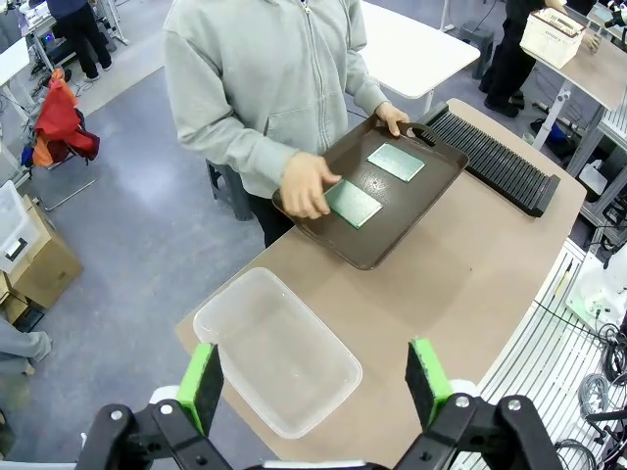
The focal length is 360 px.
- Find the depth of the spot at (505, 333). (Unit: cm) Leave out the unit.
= 73.9
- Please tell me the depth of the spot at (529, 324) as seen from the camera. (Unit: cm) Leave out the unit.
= 86.7
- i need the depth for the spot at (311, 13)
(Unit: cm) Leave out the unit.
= 60.5
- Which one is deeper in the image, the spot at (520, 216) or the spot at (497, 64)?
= spot at (497, 64)
